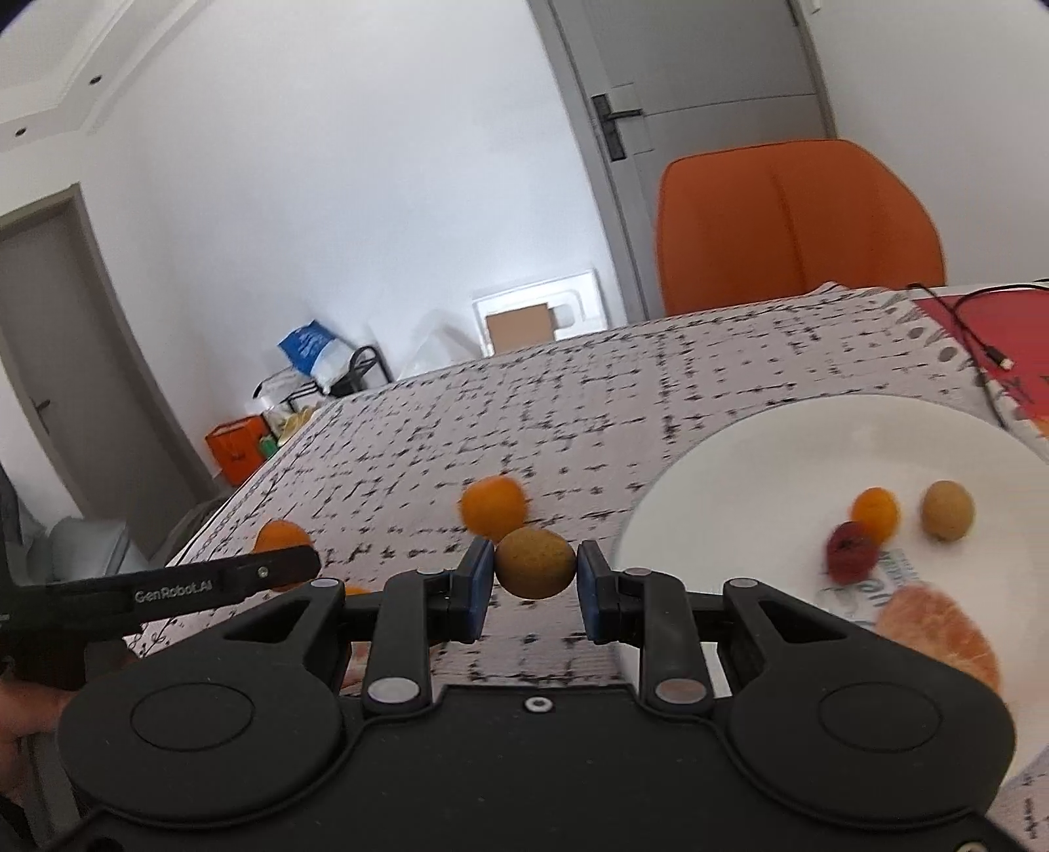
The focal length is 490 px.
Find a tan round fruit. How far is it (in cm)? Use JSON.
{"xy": [533, 560], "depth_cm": 12.6}
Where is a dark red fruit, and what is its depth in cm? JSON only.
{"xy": [850, 548], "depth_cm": 15.8}
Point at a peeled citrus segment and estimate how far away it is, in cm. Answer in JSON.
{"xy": [919, 617], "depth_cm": 12.2}
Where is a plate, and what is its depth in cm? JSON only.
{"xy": [755, 501], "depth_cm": 20.9}
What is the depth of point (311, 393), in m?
1.931
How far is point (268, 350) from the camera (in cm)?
202.1
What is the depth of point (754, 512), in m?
0.206
